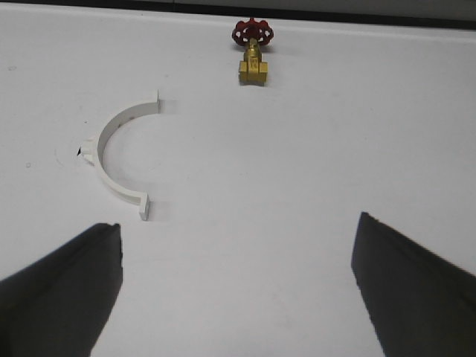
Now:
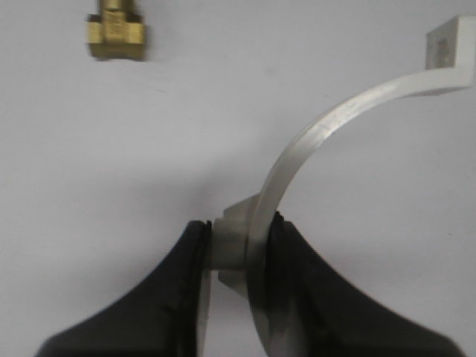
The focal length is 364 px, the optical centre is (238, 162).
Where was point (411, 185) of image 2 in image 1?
[438, 157]
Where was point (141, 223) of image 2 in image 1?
[264, 164]
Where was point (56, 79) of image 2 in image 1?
[219, 92]
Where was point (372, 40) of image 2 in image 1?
[399, 80]
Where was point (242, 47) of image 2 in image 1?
[320, 81]
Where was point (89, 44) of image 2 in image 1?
[240, 72]
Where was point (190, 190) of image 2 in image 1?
[292, 149]
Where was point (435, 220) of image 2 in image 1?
[460, 178]
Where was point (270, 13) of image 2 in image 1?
[334, 67]
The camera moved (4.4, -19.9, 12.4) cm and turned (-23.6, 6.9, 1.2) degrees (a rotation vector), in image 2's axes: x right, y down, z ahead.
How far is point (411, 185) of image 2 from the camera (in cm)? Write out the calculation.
Match in image 1: (438, 157)
Lens distortion: small
With the camera's turn undone = (438, 157) rotated by (23.6, -6.9, -1.2) degrees = (398, -2)
Disparity in y = -2 - 185 = -187 px
Pixels from centre = -2 - 162 = -164 px
Depth = (focal length × move down - pixels from centre × move ahead) / disparity = (364 × (-19.9) - (-164) × 12.4) / (-187) = (-7243.6 - (-2033.6)) / (-187) = -5210 / (-187) = 27.9 cm
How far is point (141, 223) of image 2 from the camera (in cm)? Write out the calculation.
Match in image 1: (264, 164)
Lens distortion: small
With the camera's turn undone = (264, 164) rotated by (23.6, -6.9, -1.2) degrees = (218, 5)
Disparity in y = 5 - 223 = -218 px
Pixels from centre = 5 - 162 = -157 px
Depth = (focal length × move down - pixels from centre × move ahead) / disparity = (364 × (-19.9) - (-157) × 12.4) / (-218) = (-7243.6 - (-1946.8)) / (-218) = -5296.8 / (-218) = 24.3 cm
